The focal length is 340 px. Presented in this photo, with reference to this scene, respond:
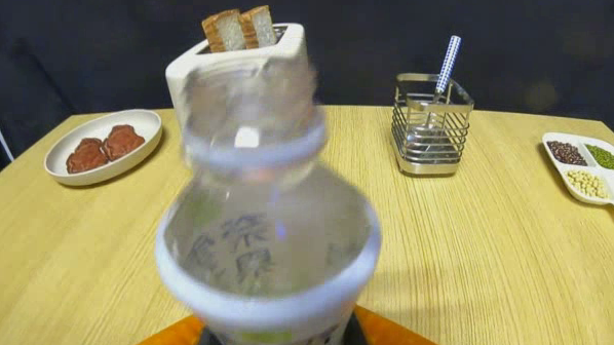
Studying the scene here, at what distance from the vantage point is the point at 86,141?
0.436 meters

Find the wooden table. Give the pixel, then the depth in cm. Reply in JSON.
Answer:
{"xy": [522, 274], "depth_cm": 23.0}

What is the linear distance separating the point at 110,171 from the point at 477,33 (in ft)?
1.825

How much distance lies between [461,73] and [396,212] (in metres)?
0.306

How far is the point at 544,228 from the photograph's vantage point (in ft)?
0.891

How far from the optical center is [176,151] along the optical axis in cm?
44.4

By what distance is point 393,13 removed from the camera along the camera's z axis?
0.428 m

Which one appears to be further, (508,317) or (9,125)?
(9,125)

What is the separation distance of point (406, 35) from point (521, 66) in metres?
0.197

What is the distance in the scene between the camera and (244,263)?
7.3cm

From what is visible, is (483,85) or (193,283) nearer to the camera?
(193,283)

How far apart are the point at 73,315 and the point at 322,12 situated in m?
0.519

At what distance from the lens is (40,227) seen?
29.5 centimetres

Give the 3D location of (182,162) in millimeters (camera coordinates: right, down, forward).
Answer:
(-161, -15, 414)

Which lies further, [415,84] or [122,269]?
[415,84]

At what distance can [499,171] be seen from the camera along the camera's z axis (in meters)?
0.358

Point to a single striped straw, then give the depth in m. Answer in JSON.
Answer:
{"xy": [448, 65], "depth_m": 0.350}

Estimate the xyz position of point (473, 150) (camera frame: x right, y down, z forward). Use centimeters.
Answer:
(21.8, -3.3, 40.1)

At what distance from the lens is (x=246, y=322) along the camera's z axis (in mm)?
72
